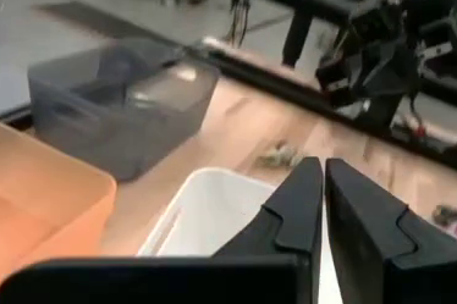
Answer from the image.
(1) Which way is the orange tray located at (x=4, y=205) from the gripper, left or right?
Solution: I'd say left.
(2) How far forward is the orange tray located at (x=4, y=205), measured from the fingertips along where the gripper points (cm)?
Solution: Roughly 18.8 centimetres ahead of the tips.
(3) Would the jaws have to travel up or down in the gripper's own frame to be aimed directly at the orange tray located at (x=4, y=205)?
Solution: Move the gripper down.
